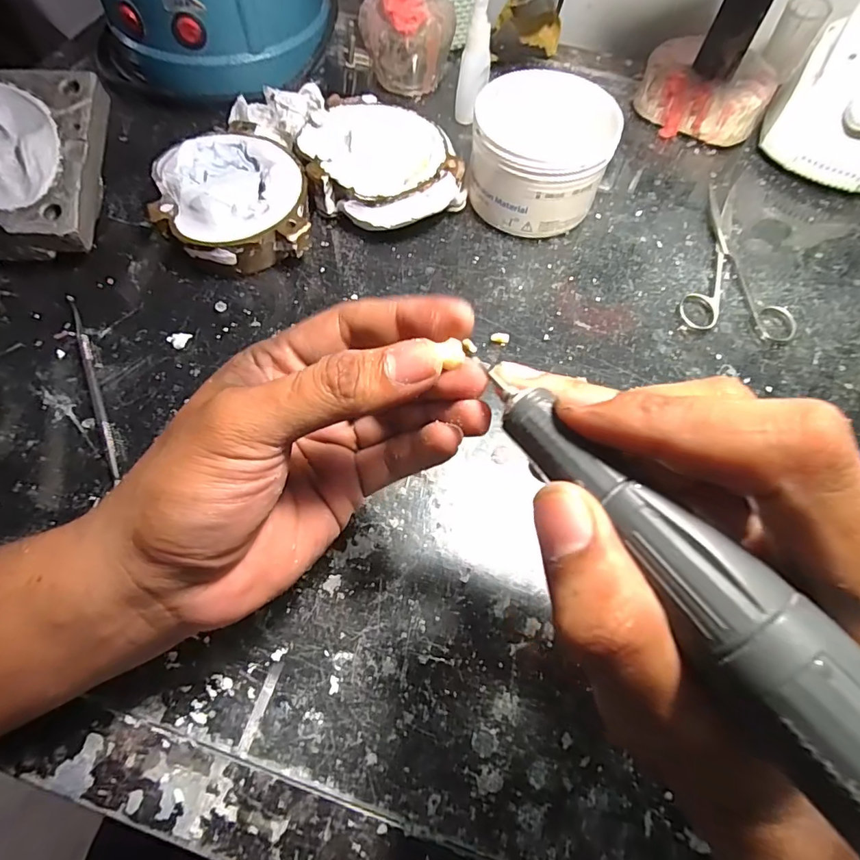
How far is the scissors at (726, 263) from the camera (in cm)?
33.8
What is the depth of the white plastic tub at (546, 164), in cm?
32.8
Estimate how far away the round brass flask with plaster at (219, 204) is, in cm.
31.5
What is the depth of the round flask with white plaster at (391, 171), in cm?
33.9
